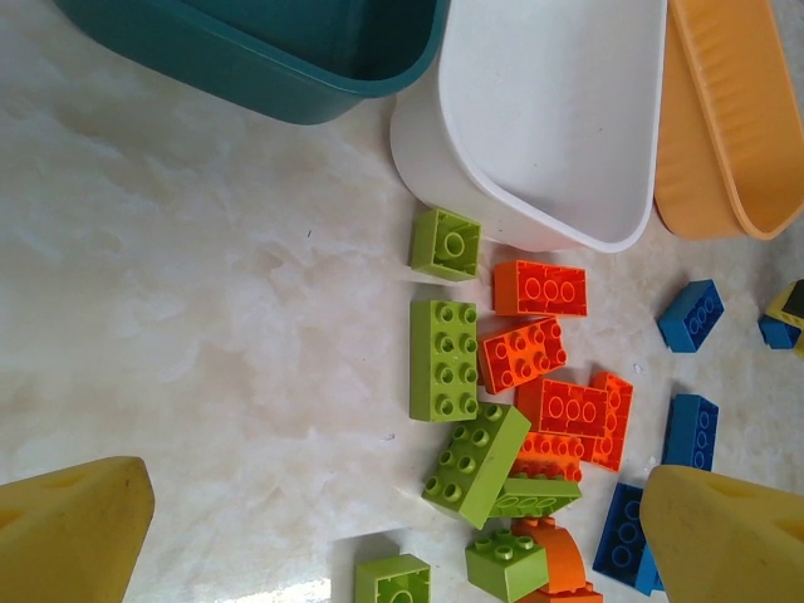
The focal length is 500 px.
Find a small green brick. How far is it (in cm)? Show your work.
Pixel: (442, 325)
Endpoints: (444, 302), (444, 421)
Span in pixels = 421 - 302 = 119 px
Physical span ≈ 6.2 cm
Depth = focal length × physical span / span in pixels = 500 × 6.2 / 119 = 26.1 cm
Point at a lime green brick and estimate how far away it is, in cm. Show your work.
Pixel: (395, 578)
Endpoints: (356, 578), (429, 578)
Span in pixels = 429 - 356 = 73 px
Physical span ≈ 3.6 cm
Depth = focal length × physical span / span in pixels = 500 × 3.6 / 73 = 24.7 cm
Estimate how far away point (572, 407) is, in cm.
31.4
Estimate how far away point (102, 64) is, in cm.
20.3
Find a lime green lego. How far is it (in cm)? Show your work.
Pixel: (475, 464)
Endpoints: (450, 513), (504, 405)
Span in pixels = √((504 - 450)² + (513 - 405)²) = 121 px
Physical span ≈ 6.3 cm
Depth = focal length × physical span / span in pixels = 500 × 6.3 / 121 = 26.0 cm
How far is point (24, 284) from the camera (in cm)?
18.3
